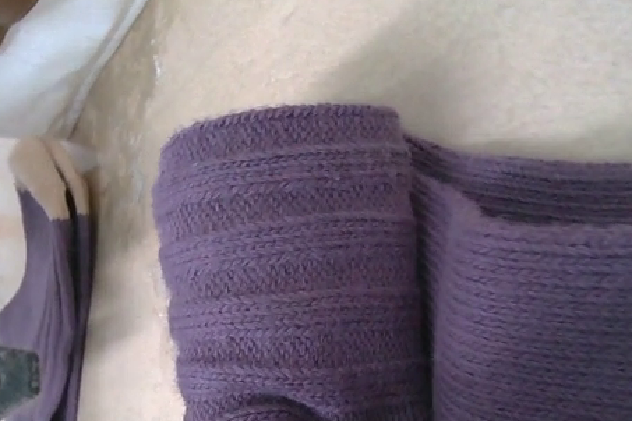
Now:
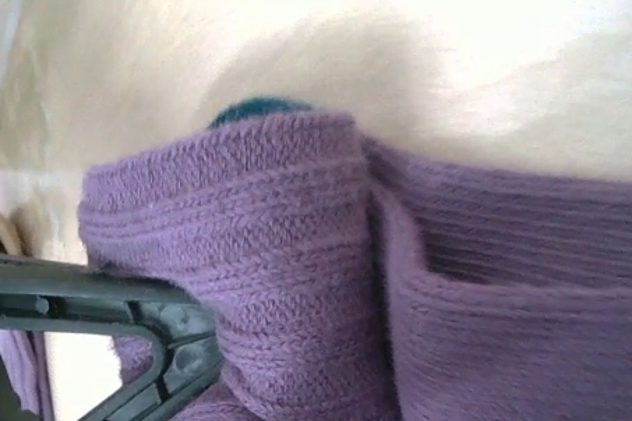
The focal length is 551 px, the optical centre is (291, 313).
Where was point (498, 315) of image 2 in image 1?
moved
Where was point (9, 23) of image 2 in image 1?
[131, 6]
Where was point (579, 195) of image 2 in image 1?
moved
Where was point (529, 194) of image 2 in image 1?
moved
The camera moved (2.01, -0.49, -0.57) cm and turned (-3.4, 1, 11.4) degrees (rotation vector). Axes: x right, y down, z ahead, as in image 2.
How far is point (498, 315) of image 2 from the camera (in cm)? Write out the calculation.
Same point in image 1: it moved, so can't triangulate
Estimated depth ≈ 7.0 cm
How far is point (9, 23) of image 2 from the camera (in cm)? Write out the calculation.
Same point in image 1: (131, 6)
Lens distortion: small
Without the rotation = (131, 6) rotated by (3.4, -1, -11.4) degrees = (52, 1)
Disparity in x = 52 - 9 = 43 px
Pixels from centre = 52 - 291 = -239 px
Depth = (focal length × move right - pixels from centre × move ahead) / disparity = (551 × 2.01 - (-239) × (-0.57)) / 43 = (1107.51 - 136.23) / 43 = 971.28 / 43 = 22.6 cm
